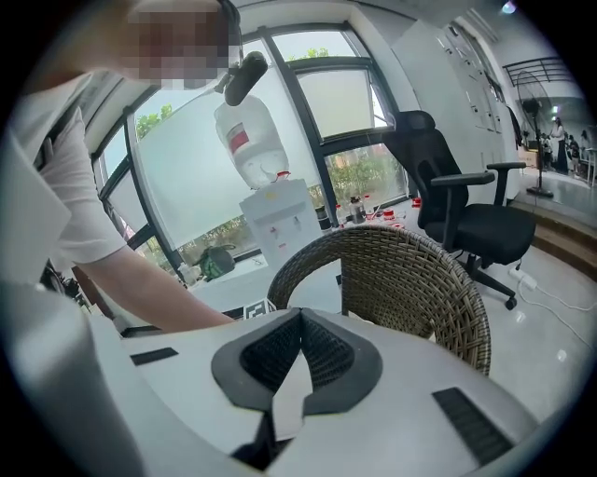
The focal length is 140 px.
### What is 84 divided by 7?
84 divided by 7 is 12.

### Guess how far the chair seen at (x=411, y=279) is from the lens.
202 mm.

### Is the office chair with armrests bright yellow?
No, it's black.

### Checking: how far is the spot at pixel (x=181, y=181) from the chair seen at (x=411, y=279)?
1672 mm.

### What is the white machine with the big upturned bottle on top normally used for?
Dispensing drinking water.

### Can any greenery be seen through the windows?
Yes, there are green plants visible outside the windows.

